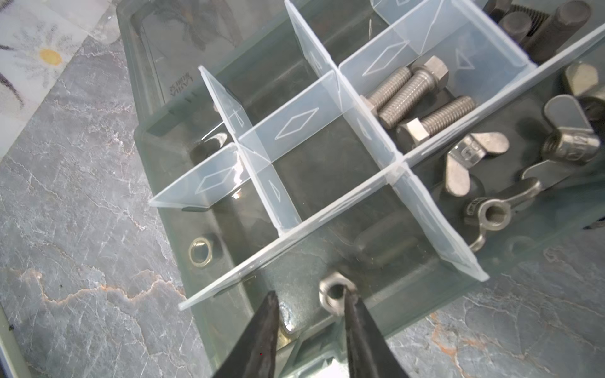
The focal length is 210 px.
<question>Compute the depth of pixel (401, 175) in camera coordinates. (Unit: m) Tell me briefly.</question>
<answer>In camera coordinates, pixel (401, 175) has a depth of 0.121 m.</answer>
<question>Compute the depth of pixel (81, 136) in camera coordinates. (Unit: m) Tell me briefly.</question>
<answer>In camera coordinates, pixel (81, 136) has a depth of 0.255 m.</answer>
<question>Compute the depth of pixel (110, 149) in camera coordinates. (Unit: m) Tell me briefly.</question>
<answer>In camera coordinates, pixel (110, 149) has a depth of 0.240 m.</answer>
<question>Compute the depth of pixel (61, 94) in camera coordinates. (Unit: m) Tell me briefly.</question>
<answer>In camera coordinates, pixel (61, 94) has a depth of 0.277 m.</answer>
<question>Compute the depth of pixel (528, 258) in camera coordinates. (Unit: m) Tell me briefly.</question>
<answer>In camera coordinates, pixel (528, 258) has a depth of 0.136 m.</answer>
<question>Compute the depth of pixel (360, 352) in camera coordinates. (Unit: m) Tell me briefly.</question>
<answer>In camera coordinates, pixel (360, 352) has a depth of 0.066 m.</answer>
